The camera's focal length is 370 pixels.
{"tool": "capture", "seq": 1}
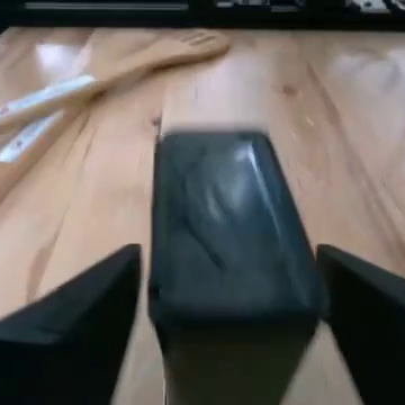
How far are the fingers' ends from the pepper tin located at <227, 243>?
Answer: 3.3 cm
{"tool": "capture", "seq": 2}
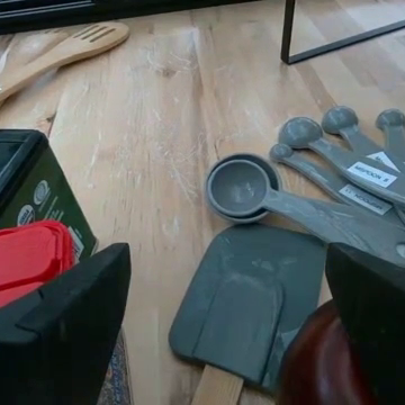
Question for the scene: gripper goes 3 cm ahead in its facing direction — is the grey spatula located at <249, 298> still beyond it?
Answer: yep
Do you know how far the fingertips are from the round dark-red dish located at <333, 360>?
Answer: 3.7 cm
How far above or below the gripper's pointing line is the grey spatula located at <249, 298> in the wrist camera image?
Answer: down: 5.0 cm
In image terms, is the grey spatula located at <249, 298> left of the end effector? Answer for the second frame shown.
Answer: nope
